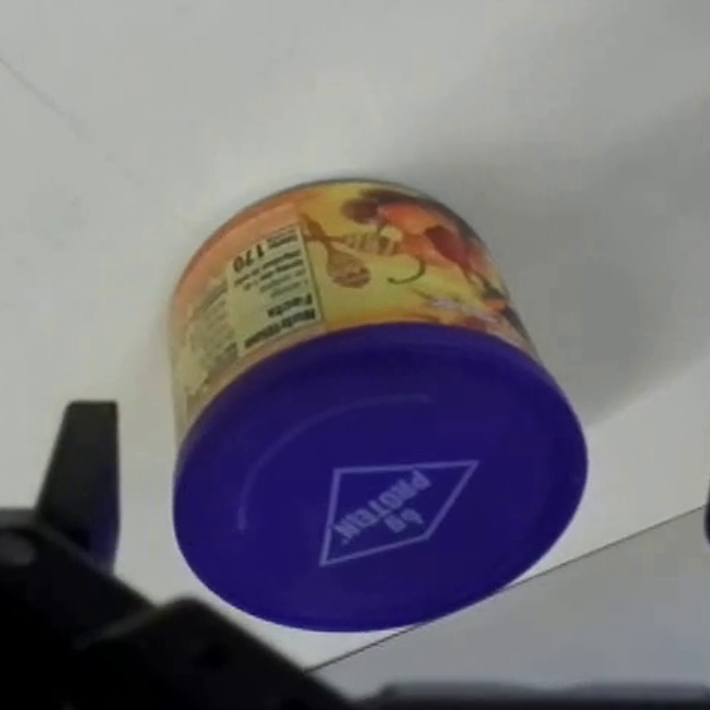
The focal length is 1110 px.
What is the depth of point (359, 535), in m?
0.239
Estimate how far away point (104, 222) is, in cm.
25.8
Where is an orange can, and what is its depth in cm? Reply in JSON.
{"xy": [377, 400], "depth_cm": 21.8}
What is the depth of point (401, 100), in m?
0.243
